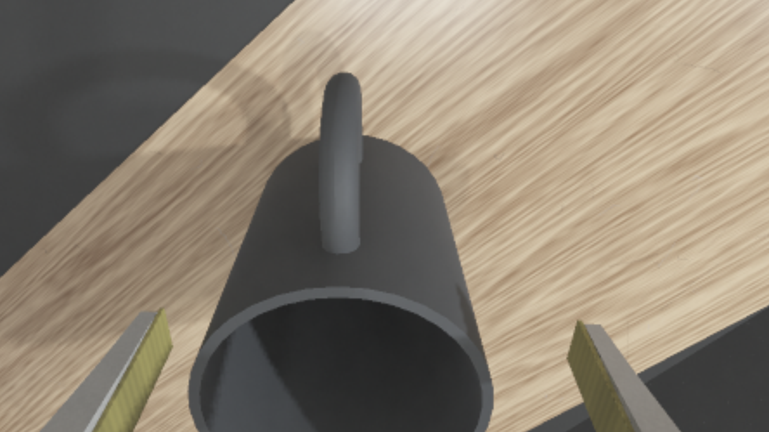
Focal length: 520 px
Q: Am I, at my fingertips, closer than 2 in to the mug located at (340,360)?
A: no
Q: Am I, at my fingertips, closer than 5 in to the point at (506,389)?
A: no
